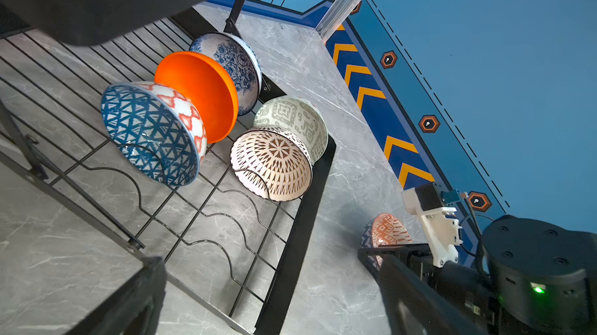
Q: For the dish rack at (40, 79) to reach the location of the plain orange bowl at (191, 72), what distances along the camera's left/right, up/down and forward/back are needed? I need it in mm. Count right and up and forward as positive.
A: 172, 11, 14
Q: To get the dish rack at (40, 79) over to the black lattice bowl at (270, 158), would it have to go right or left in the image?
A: right
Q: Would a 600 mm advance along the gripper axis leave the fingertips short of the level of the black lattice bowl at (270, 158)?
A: no
